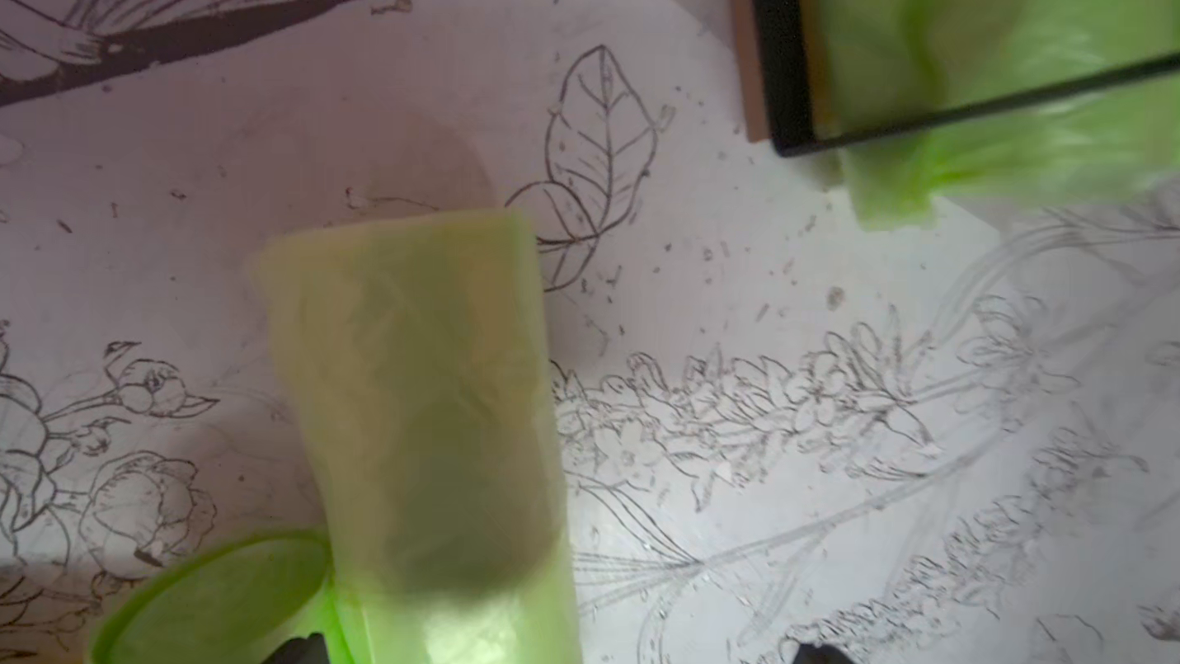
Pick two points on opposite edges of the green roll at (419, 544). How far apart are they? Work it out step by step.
Actual size ≈ 4.5 cm
Endpoints: (335, 557), (564, 522)
Apparent size = sqrt((564 - 335)^2 + (557 - 522)^2) = 232 px
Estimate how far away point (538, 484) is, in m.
0.11
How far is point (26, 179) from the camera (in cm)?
11.8
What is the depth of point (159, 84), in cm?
12.0
